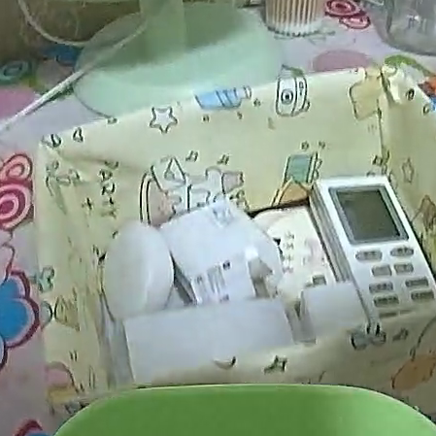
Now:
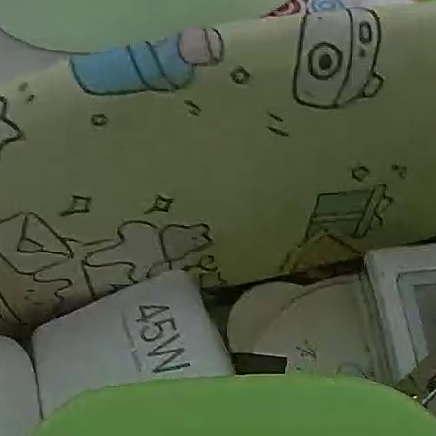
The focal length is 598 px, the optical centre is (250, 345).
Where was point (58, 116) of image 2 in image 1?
[191, 115]
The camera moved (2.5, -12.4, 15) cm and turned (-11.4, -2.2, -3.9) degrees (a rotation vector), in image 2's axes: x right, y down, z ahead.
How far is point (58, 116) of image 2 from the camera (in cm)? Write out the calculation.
Match in image 1: (191, 115)
Lens distortion: too large to triangulate
Depth by eye ≈ 9.8 cm
